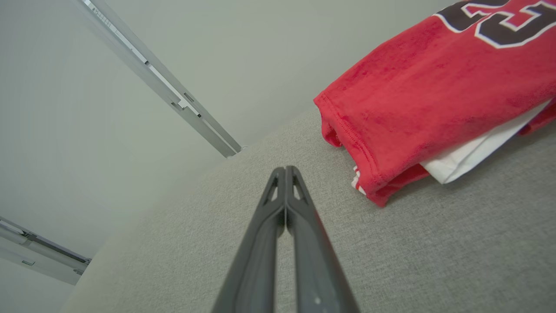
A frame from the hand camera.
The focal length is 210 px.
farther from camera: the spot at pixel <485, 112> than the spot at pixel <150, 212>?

no

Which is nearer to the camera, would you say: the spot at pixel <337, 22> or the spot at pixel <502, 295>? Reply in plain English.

The spot at pixel <502, 295>, I think.

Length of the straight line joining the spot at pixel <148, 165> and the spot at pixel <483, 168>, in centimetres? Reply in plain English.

The distance is about 94.4 centimetres.

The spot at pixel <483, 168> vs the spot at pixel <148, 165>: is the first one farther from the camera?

no

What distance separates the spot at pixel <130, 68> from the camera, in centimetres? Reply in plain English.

About 63.2 centimetres.

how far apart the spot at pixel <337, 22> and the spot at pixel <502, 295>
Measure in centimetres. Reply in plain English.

Close to 64.4 centimetres.

